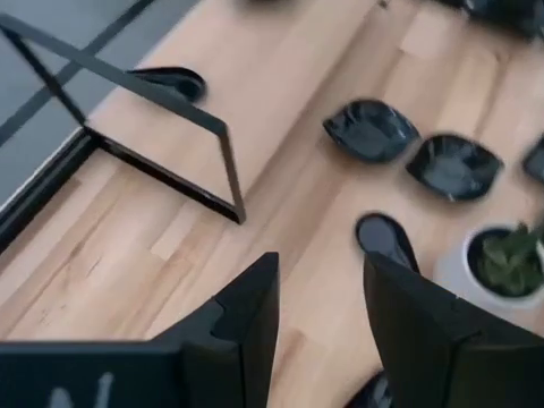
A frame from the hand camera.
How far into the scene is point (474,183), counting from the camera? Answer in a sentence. Looking through the camera, point (474,183) is about 0.382 m away.
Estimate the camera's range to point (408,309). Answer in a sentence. From the lens, point (408,309) is about 0.074 m away.
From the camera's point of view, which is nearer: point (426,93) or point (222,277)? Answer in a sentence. In the depth comparison of point (426,93) and point (222,277), the closer one is point (222,277).
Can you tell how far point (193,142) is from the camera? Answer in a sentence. From where the picture was taken, point (193,142) is about 0.390 m away.
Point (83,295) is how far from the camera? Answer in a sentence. Along the camera's viewing axis, point (83,295) is 0.375 m out.
